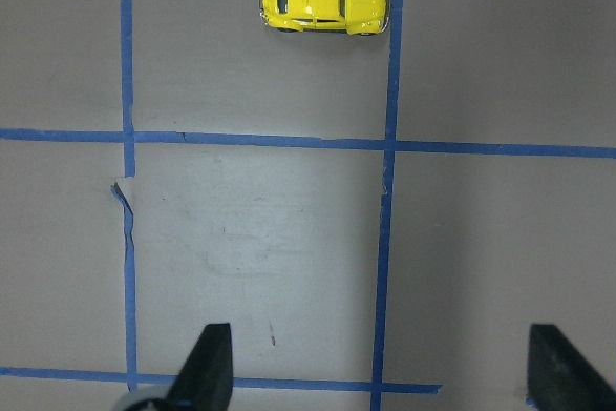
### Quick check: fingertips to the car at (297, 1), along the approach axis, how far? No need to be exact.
26 centimetres

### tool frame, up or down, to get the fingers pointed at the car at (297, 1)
Up

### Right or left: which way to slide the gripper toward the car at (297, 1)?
Left

